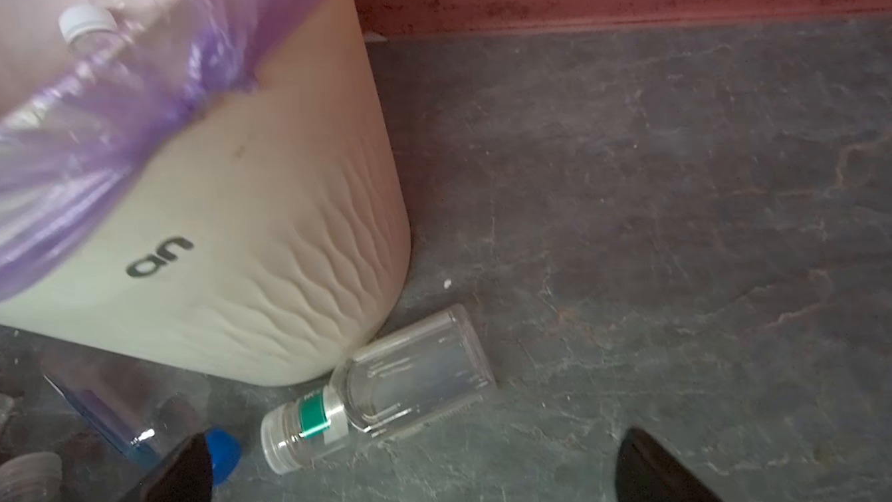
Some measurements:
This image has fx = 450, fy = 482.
How far ahead of the fingertips is the green-banded bottle near (377, 395), measured along the gripper's pointing direction?
=> About 165mm.
Relative to my gripper, is the green-banded bottle near (377, 395) on the left or the right?
=> Left.
